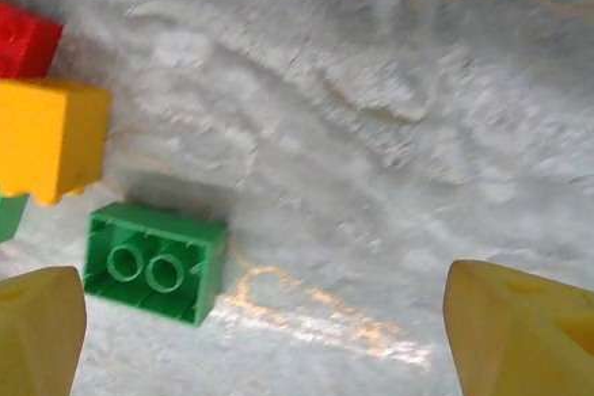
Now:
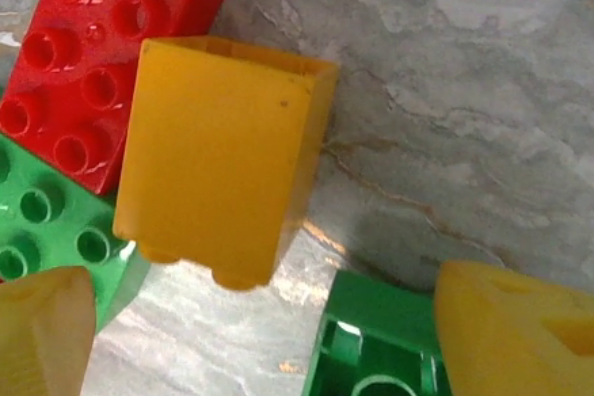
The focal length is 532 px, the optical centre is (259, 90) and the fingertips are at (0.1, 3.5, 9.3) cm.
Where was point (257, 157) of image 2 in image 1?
[46, 132]
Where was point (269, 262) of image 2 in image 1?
[56, 184]
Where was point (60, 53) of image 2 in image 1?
out of view
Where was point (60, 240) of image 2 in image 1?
out of view
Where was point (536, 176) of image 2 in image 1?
[209, 141]
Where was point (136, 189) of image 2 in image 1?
out of view
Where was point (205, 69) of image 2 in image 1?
[21, 91]
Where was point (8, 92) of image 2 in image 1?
out of view
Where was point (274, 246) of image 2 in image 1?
[58, 176]
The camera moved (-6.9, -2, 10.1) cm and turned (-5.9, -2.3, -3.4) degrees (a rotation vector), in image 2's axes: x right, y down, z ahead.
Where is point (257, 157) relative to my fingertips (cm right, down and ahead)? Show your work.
Match in image 1: (46, 132)
Lens distortion: small
With the camera's turn undone = (46, 132) rotated by (5.9, 2.3, 3.4) degrees = (70, 65)
Shift in x = 70 - 257 = -187 px
Pixels from centre = 70 - 259 = -189 px
Depth = (focal length × move right - pixels from centre × move ahead) / shift = (532 × (-6.9) - (-189) × 10.1) / (-187) = (-3670.8 - (-1908.9)) / (-187) = -1761.9 / (-187) = 9.4 cm
Right of the camera = (x - centre x) × depth / focal length = (257 - 259) × 9.4 / 532 = 0.0 cm
Down from the camera = (y - centre y) × depth / focal length = (157 - 90) × 9.4 / 532 = 1.2 cm
Offset = (right, down, depth) - fingertips = (0.0, 1.2, 9.4) - (0.1, 3.5, 9.3) = (-0.1, -2.3, 0.1) cm
Would the fingertips close on that exact spot? no
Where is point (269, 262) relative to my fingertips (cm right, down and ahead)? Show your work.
Match in image 1: (56, 184)
Lens distortion: small
With the camera's turn undone = (56, 184) rotated by (5.9, 2.3, 3.4) degrees = (79, 116)
Shift in x = 79 - 269 = -190 px
Pixels from centre = 79 - 259 = -180 px
Depth = (focal length × move right - pixels from centre × move ahead) / shift = (532 × (-6.9) - (-180) × 10.1) / (-190) = (-3670.8 - (-1818)) / (-190) = -1852.8 / (-190) = 9.8 cm
Right of the camera = (x - centre x) × depth / focal length = (269 - 259) × 9.8 / 532 = 0.2 cm
Down from the camera = (y - centre y) × depth / focal length = (262 - 90) × 9.8 / 532 = 3.2 cm
Offset = (right, down, depth) - fingertips = (0.2, 3.2, 9.8) - (0.1, 3.5, 9.3) = (0.1, -0.3, 0.5) cm
Would the fingertips close on that exact spot? maybe
